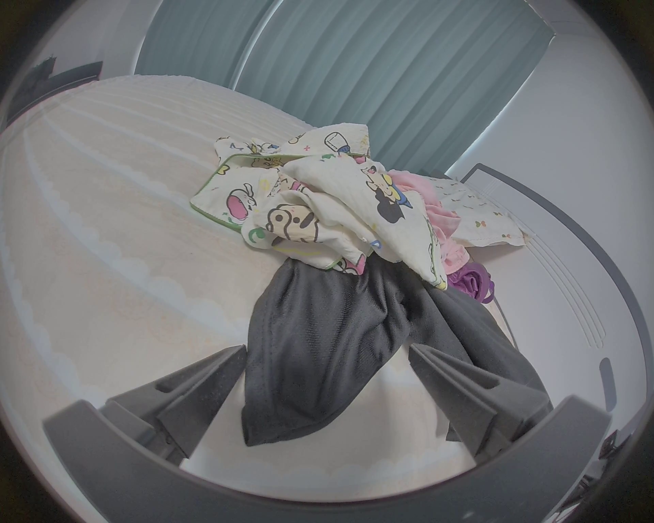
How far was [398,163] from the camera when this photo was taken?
49.07 inches

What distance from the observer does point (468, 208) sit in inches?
21.78

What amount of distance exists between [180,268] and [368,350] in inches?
5.78

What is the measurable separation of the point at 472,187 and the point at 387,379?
3.854 ft

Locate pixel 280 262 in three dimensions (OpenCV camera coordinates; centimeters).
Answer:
(-3.9, 0.0, 14.7)

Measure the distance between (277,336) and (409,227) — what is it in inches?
4.81

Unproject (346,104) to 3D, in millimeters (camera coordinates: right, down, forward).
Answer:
(142, -1110, 982)

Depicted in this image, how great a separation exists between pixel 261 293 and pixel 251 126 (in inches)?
17.40

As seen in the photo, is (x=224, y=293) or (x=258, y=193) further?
(x=258, y=193)

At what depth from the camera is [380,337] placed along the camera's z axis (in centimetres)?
13.7

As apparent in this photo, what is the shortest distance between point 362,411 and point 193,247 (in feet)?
0.56

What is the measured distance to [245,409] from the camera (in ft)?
0.23

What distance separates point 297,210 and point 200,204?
94 mm

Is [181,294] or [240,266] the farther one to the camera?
[240,266]

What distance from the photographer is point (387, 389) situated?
0.12 meters

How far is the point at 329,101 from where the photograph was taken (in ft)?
3.23

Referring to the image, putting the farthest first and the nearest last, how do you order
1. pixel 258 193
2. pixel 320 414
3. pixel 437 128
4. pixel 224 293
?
1. pixel 437 128
2. pixel 258 193
3. pixel 224 293
4. pixel 320 414

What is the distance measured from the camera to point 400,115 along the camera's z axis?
98.0 cm

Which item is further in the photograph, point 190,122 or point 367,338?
point 190,122

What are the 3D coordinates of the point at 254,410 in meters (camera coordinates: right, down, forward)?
(-0.036, 0.076, 0.070)

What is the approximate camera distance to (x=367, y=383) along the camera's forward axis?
0.12 meters

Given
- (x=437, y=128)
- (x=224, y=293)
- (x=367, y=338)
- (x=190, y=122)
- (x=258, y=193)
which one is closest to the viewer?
(x=224, y=293)

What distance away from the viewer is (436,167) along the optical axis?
47.38 inches
